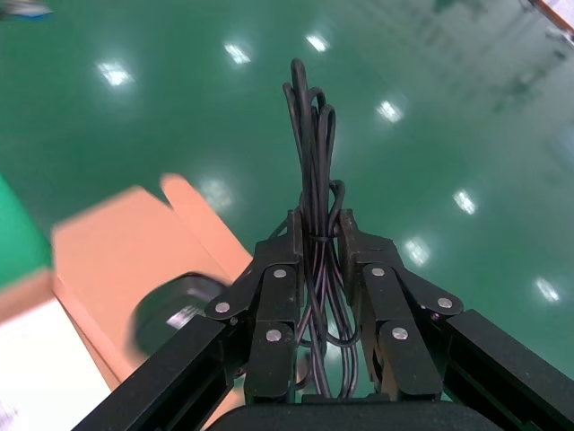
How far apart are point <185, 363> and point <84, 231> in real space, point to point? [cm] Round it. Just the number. 48
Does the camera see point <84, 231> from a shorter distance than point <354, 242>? no
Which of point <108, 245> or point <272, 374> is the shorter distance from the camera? point <272, 374>
